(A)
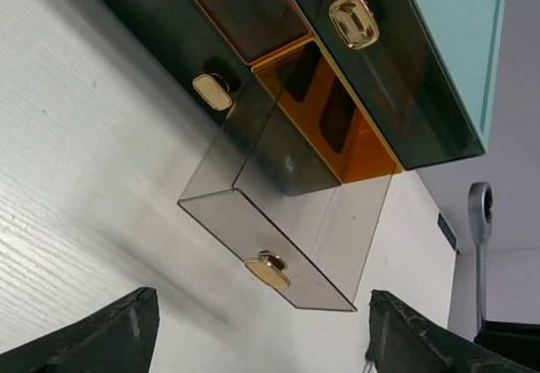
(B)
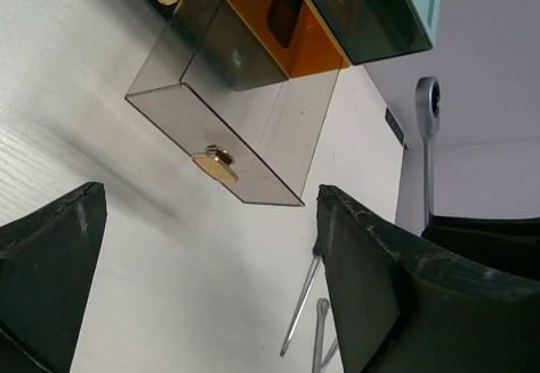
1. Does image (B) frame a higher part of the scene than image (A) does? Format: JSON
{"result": "no"}
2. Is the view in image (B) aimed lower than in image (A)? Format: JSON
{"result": "yes"}
